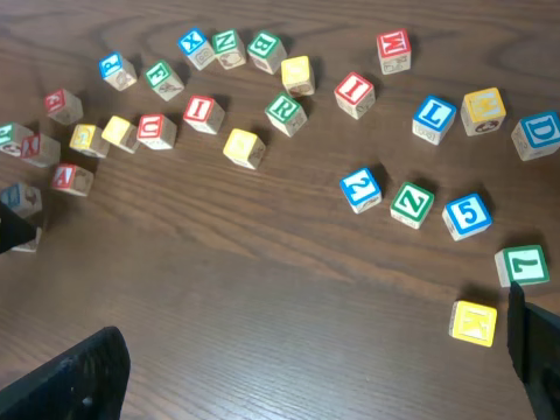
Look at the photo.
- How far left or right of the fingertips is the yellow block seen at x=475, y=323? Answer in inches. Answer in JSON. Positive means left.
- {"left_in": -5.4}
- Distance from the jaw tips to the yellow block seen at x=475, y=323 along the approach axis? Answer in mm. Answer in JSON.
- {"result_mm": 168}
